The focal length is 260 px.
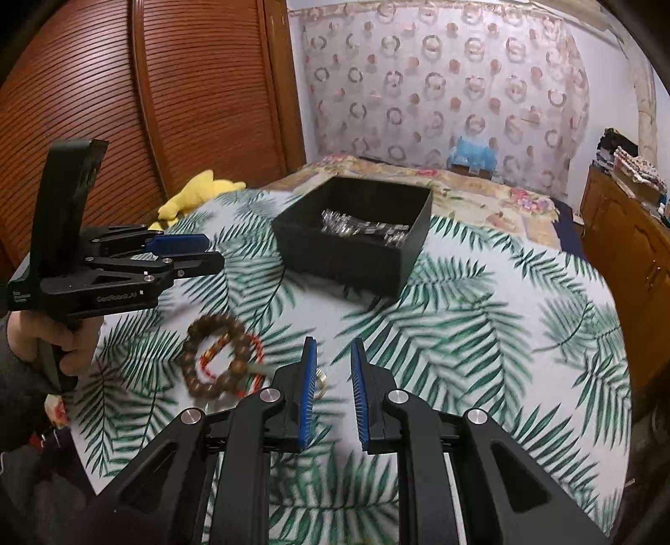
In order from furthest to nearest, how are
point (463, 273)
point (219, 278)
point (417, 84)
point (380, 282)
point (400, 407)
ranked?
1. point (417, 84)
2. point (219, 278)
3. point (463, 273)
4. point (380, 282)
5. point (400, 407)

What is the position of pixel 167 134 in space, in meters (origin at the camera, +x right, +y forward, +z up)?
(-0.631, 0.709, 0.565)

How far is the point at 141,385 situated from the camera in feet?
0.569

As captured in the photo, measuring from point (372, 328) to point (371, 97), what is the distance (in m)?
2.113

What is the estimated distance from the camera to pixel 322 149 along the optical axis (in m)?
2.190

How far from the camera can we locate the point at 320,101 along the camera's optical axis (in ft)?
6.113

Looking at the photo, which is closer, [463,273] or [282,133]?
[463,273]

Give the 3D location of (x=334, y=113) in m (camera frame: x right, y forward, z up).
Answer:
(0.011, 1.891, 1.463)

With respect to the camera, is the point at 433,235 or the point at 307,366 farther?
the point at 433,235

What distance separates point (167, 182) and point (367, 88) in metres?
1.688

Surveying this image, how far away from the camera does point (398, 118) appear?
1.682 m

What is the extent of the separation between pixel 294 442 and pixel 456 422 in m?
0.052

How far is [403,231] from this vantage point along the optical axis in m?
0.288

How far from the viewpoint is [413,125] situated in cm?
166.3

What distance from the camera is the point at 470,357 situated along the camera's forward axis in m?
0.168

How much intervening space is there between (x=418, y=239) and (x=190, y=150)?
1.024 meters

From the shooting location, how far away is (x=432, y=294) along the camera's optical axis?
0.722ft

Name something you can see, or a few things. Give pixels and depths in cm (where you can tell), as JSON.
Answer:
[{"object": "bead bracelet", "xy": [218, 361]}, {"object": "black box", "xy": [354, 252], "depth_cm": 20.5}]
